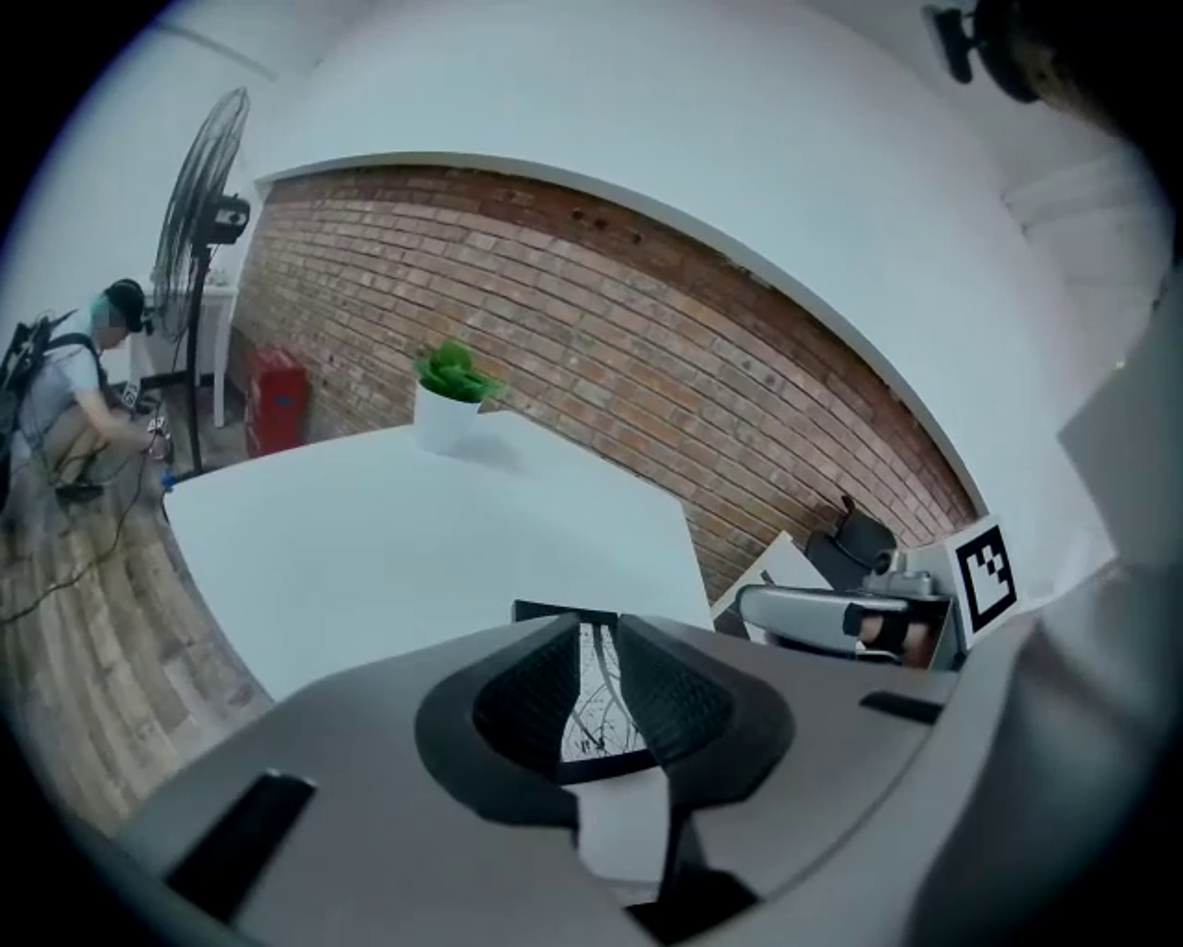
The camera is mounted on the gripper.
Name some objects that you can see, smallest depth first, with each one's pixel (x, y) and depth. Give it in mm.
1. potted green plant: [450, 391]; 383 mm
2. white side table: [780, 563]; 631 mm

